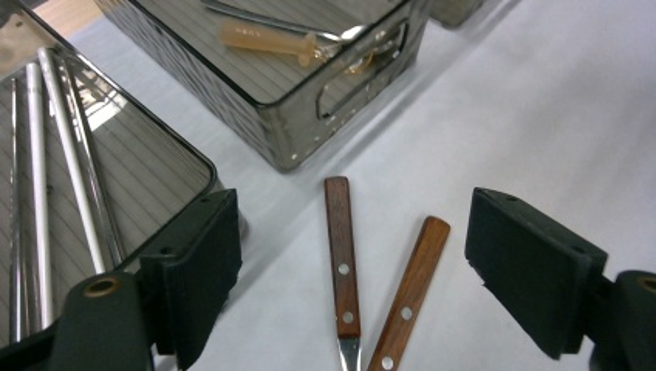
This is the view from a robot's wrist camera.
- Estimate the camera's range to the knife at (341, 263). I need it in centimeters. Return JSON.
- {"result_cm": 19.8}
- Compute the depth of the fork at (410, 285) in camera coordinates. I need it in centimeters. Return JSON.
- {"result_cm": 19.1}
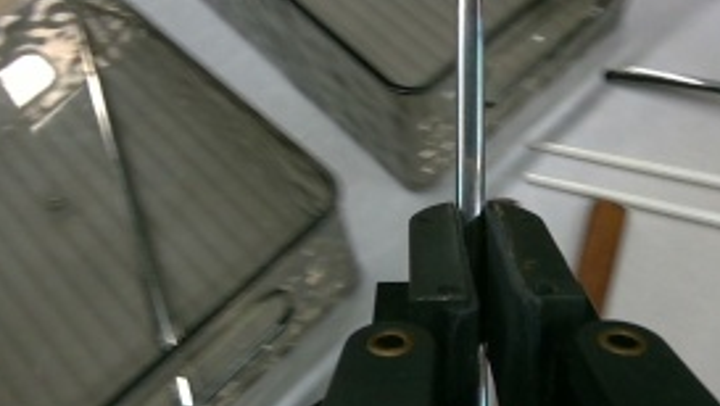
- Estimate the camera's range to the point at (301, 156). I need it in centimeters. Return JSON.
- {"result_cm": 18.4}
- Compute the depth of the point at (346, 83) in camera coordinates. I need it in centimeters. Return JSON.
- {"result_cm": 22.3}
